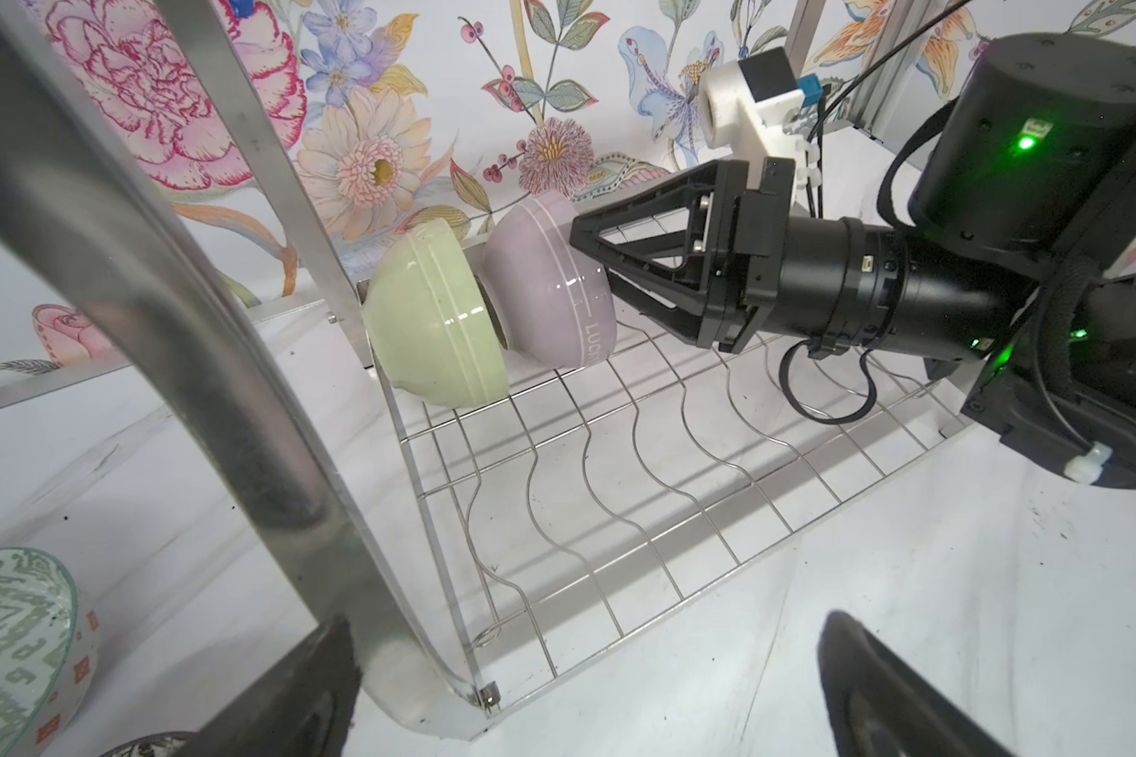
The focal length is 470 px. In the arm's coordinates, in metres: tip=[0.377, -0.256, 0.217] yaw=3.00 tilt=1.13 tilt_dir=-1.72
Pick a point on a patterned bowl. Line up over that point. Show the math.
Patterned bowl: pixel (34, 645)
Spot straight below the gripper: (578, 724)
Gap right in the image ≈ -0.304 m
Gap up in the image ≈ 0.035 m
Image right, in the arm's axes = (cos(yaw), sin(yaw)) = (cos(3.00), sin(3.00)) = (-0.990, 0.141)
Image up, in the arm's axes = (-sin(yaw), cos(yaw)) = (-0.141, -0.990)
Move = gap right * image right + gap up * image up = -0.304 * (-0.990, 0.141) + 0.035 * (-0.141, -0.990) = (0.296, -0.078) m
New position = tip + move = (0.377, -0.256) + (0.296, -0.078) = (0.673, -0.334) m
Distance to move = sqrt(0.296^2 + (-0.078)^2) = 0.306 m
Lined up before moving (within 0.02 m)? 0.306 >= 0.02, so no
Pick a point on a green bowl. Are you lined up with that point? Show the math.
Green bowl: pixel (426, 316)
Spot straight below the gripper: (578, 724)
Gap right in the image ≈ -0.084 m
Gap up in the image ≈ 0.163 m
Image right, in the arm's axes = (cos(yaw), sin(yaw)) = (cos(3.00), sin(3.00)) = (-0.990, 0.141)
Image up, in the arm's axes = (-sin(yaw), cos(yaw)) = (-0.141, -0.990)
Move = gap right * image right + gap up * image up = -0.084 * (-0.990, 0.141) + 0.163 * (-0.141, -0.990) = (0.060, -0.173) m
New position = tip + move = (0.377, -0.256) + (0.060, -0.173) = (0.437, -0.429) m
Distance to move = sqrt(0.060^2 + (-0.173)^2) = 0.183 m
Lined up (within 0.02 m)? 0.183 >= 0.02, so no
